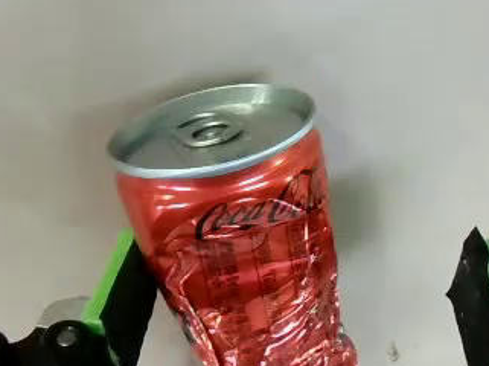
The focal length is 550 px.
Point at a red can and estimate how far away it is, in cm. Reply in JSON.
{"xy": [221, 166], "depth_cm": 10.7}
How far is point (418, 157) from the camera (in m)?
0.167
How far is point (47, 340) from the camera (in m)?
0.094
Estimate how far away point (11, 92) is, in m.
0.133
